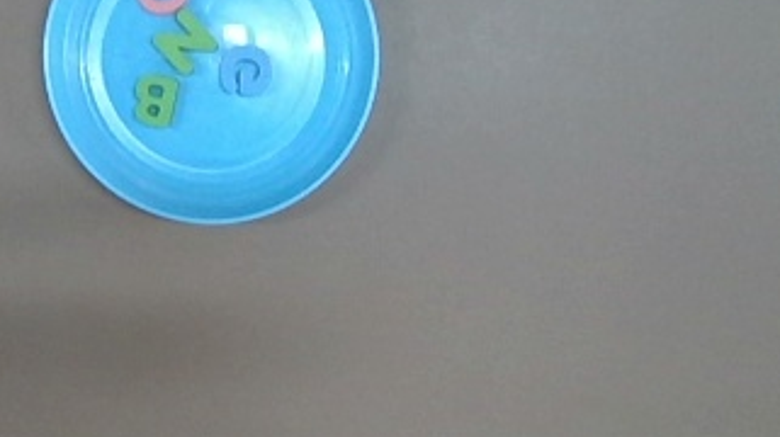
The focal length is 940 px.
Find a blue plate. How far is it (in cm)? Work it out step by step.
Position in the image: (210, 25)
Edges: (44, 55), (377, 55)
Size in pixels = 377 - 44 = 333 px
Physical size: about 19.8 cm
Depth = focal length * physical size / size in pixels = 940 * 19.8 / 333 = 55.9 cm
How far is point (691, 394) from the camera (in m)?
0.590
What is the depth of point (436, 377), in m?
0.589
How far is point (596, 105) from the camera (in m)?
0.579
